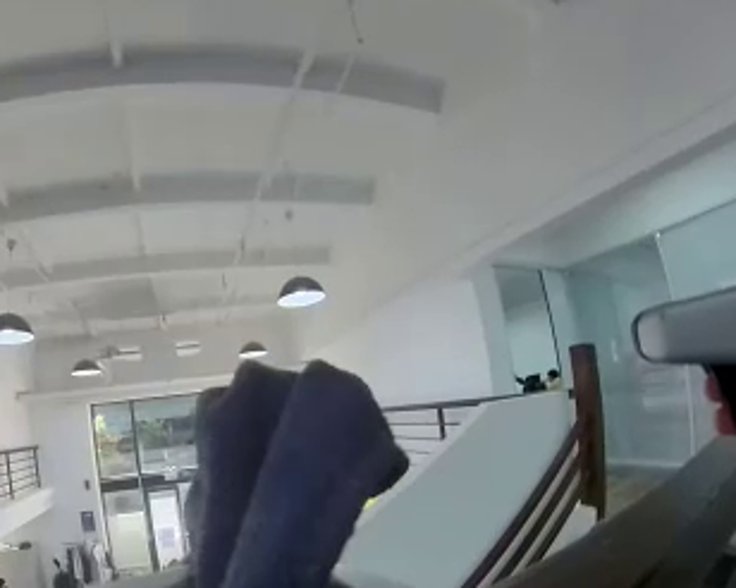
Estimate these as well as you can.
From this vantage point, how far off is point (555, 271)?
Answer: Close to 405.8 cm.
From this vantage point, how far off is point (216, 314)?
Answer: Close to 583.1 cm.
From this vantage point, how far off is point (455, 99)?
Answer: Close to 303.8 cm.
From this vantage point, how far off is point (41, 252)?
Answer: Close to 312.2 cm.
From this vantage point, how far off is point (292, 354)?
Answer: Close to 665.6 cm.
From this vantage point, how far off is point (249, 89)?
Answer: Close to 243.1 cm.
